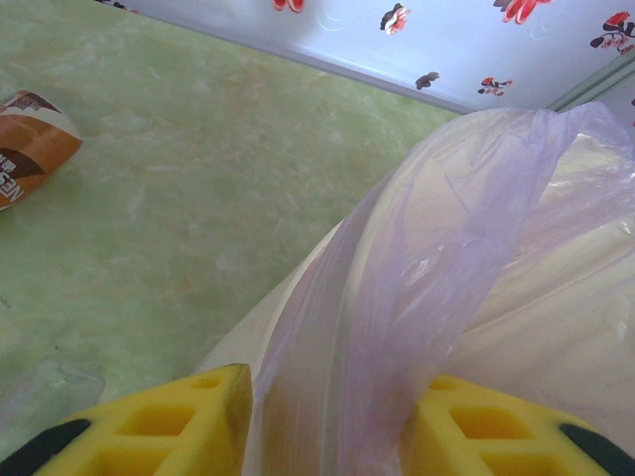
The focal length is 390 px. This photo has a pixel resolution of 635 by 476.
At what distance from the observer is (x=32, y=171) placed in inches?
11.54

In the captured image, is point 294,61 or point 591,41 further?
point 591,41

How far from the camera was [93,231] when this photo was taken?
339mm

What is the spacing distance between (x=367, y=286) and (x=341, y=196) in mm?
415

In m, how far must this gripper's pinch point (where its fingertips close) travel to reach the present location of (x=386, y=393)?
0.021

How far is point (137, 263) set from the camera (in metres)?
0.346

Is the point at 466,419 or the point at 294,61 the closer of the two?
the point at 466,419

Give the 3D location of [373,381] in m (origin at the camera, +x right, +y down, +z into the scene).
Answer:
(0.011, 0.029, 0.079)

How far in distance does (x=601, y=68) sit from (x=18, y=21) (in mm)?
868

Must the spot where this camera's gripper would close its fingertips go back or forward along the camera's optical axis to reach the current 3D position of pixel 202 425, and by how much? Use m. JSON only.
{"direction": "back", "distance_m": 0.033}

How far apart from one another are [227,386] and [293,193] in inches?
15.43

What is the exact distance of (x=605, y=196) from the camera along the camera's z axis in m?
0.184

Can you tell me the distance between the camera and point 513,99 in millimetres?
738

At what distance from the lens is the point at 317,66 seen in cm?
57.1

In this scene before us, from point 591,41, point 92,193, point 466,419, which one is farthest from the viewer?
point 591,41

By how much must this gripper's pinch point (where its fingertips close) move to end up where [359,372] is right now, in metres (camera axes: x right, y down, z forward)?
(0.007, -0.003, -0.017)

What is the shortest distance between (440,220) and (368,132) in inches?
19.21

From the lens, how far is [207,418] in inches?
2.52

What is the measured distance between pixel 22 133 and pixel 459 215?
31.8 cm

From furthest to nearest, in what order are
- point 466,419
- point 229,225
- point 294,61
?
point 294,61, point 229,225, point 466,419

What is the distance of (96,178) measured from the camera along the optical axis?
1.173ft

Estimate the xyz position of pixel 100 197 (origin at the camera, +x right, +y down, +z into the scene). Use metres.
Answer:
(-0.198, -0.036, 0.353)

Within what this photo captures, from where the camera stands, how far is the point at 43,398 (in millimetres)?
279

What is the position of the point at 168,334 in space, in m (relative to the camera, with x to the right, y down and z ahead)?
(-0.129, 0.084, 0.335)

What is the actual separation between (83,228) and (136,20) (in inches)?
10.63

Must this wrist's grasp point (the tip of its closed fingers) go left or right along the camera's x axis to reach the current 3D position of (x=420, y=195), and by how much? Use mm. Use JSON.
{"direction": "right", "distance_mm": 27}
